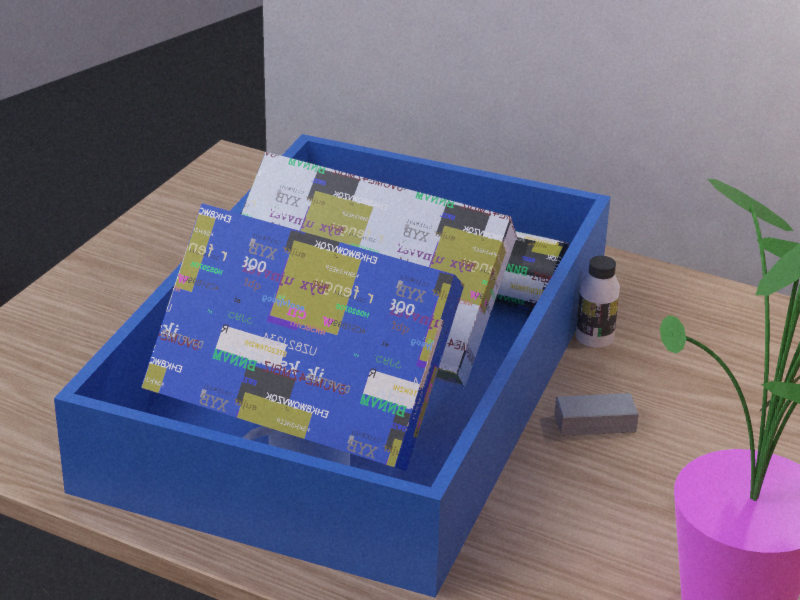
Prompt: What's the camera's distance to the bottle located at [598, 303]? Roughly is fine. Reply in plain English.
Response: 1.9 m, roughly.

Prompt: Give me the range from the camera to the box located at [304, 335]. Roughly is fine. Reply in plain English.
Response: It's 1.6 m away.

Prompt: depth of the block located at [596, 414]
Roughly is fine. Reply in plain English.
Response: Around 1.8 m.

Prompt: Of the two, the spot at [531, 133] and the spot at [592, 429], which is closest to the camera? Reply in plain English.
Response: Pretty sure it's the spot at [592, 429].

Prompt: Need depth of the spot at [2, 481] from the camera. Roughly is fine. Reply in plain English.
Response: 1.7 m from the camera.

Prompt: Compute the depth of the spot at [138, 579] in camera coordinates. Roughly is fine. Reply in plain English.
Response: 2.8 m.

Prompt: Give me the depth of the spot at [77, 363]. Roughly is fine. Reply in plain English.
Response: 1.9 m from the camera.

